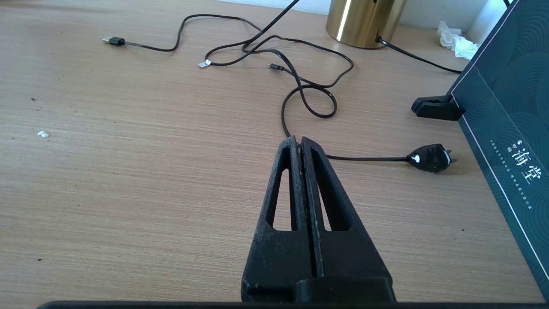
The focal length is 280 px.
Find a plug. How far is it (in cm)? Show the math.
Pixel: (429, 159)
Edge pixels: (412, 164), (450, 153)
Apparent span = √((450 - 412)² + (164 - 153)²) = 40 px
Real span ≈ 4.1 cm
Distance = focal length × real span / apparent span = 280 × 4.1 / 40 = 28.7 cm
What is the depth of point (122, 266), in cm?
21.8
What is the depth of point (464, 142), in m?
0.35
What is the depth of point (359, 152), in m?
0.32
